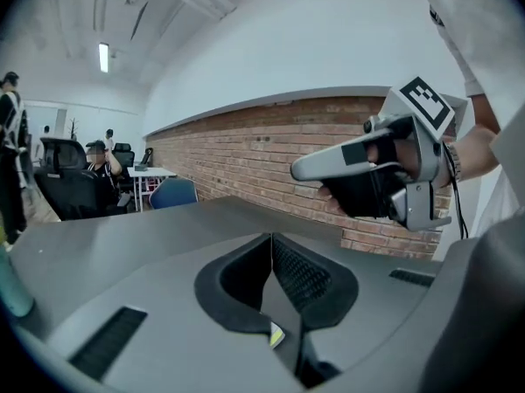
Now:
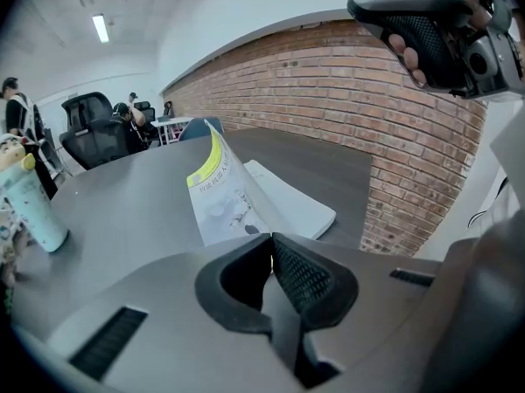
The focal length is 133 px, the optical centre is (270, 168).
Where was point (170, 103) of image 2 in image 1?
[151, 150]
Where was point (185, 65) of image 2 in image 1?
[170, 120]
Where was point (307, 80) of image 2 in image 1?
[278, 156]
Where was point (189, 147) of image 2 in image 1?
[155, 223]
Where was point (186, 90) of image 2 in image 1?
[168, 142]
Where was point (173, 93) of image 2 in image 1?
[155, 141]
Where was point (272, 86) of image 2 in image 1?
[246, 157]
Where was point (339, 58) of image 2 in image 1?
[307, 135]
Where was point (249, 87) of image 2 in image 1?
[225, 155]
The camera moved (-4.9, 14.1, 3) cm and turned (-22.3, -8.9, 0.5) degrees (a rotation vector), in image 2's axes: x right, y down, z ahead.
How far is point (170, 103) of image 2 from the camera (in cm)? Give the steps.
Match in image 1: (151, 150)
Lens distortion: too large to triangulate
Estimated depth ~ 262.9 cm
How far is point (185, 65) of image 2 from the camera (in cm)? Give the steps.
Match in image 1: (170, 120)
Lens distortion: too large to triangulate
Estimated depth ~ 135.7 cm
